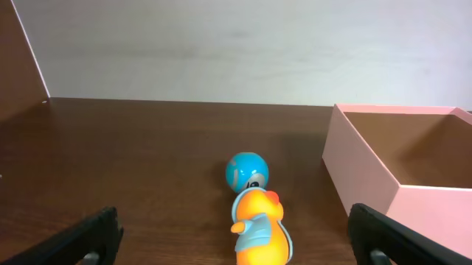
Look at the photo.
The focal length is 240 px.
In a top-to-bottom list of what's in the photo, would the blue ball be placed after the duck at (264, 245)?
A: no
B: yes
A
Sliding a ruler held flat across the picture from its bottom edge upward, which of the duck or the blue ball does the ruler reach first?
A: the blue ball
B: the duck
B
